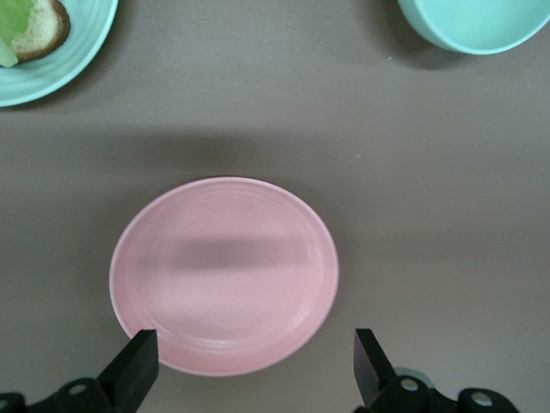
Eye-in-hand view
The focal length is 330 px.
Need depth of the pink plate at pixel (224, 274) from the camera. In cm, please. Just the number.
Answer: 31.5
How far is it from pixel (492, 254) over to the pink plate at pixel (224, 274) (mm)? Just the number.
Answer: 294
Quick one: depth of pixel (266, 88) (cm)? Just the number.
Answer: 27.0
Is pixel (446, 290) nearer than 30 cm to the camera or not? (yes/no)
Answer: No.
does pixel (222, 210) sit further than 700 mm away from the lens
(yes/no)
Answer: No.
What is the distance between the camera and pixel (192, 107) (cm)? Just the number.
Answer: 26.4
